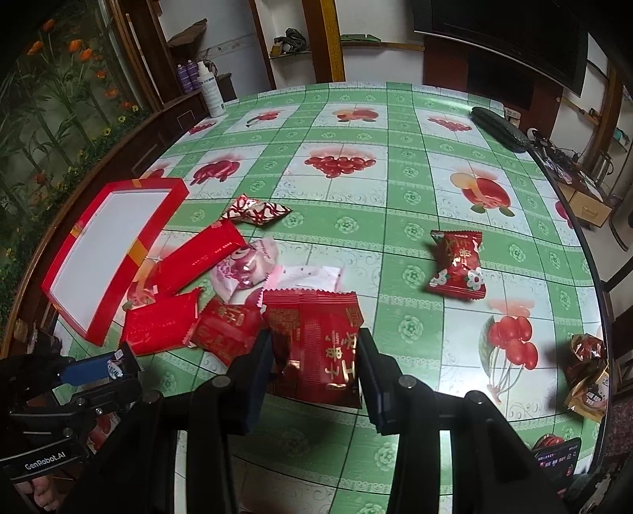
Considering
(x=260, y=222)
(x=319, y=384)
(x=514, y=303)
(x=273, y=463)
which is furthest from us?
(x=260, y=222)

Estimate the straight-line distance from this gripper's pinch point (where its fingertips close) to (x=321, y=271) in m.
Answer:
0.08

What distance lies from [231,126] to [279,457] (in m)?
0.57

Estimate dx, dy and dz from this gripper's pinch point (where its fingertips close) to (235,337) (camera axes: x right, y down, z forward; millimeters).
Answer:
(-56, 10, 35)

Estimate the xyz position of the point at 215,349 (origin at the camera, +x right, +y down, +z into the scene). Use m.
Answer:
(-0.070, 0.056, 0.159)

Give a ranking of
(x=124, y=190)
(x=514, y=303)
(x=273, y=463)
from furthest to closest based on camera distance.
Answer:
(x=124, y=190), (x=514, y=303), (x=273, y=463)

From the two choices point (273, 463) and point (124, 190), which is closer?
point (273, 463)

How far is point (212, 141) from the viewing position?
16.26 inches

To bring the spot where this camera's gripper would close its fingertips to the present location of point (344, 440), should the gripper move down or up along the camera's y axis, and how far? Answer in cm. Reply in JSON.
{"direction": "down", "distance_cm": 8.1}

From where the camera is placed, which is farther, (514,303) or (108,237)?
(108,237)

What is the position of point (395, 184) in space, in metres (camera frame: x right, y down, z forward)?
(0.099, -0.105, 0.263)

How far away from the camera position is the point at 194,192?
320 millimetres

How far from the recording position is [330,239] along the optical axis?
23.4 centimetres

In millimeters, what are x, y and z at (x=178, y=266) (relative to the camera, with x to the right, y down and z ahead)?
(-139, -6, 225)

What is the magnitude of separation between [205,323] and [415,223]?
216 millimetres

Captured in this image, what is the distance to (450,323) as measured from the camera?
0.17m

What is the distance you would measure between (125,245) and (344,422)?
0.35 m

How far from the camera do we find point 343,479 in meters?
0.12

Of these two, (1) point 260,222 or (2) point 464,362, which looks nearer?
(2) point 464,362

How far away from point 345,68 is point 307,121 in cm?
117.3

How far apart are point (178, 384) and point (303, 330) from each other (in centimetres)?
15.1

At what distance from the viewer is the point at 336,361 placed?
0.10m

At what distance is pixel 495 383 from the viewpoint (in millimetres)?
138

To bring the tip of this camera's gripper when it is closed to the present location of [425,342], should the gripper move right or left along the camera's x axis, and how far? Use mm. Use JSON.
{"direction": "right", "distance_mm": 87}

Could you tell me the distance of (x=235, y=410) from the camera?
0.07 meters

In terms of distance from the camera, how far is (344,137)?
13.48 inches

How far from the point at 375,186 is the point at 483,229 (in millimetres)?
134
